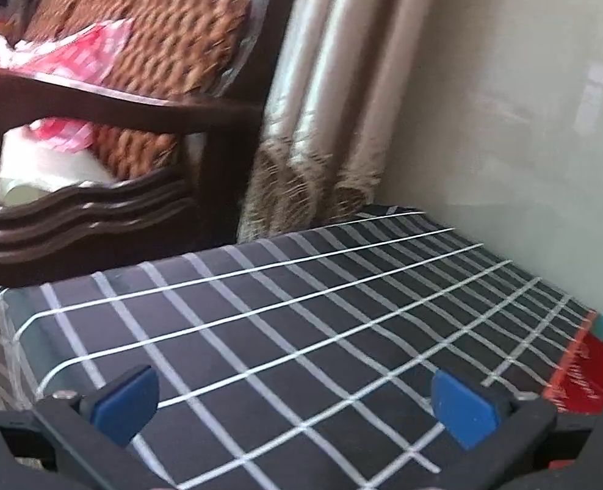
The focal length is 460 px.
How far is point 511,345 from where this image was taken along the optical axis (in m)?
0.345

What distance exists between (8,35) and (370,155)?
6.388ft

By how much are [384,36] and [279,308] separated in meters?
0.425

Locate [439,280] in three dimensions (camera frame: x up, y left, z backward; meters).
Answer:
(-0.034, -0.134, -0.428)

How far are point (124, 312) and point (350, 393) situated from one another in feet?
0.469

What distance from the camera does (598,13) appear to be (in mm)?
440

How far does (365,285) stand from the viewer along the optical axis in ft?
1.242

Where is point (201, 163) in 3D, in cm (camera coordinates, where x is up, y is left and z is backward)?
(12.6, 15.5, -68.4)

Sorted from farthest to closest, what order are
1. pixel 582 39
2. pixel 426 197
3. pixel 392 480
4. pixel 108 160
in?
pixel 108 160
pixel 426 197
pixel 582 39
pixel 392 480

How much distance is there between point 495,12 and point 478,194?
266mm

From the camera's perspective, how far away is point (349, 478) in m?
0.192

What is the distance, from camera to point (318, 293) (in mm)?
346

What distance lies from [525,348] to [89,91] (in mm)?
533

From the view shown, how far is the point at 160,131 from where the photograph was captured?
0.585m

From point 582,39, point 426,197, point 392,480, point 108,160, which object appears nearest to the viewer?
point 392,480

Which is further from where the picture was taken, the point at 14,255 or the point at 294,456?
the point at 14,255

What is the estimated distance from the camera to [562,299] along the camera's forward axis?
1.565 ft

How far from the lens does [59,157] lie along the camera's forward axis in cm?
72.7

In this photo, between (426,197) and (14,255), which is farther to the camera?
(426,197)

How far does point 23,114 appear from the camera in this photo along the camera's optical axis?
43.4cm

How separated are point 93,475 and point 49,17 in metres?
1.810

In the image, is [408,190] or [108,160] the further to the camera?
[108,160]

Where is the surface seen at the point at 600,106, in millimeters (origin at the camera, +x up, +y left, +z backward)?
(179, -376, -465)
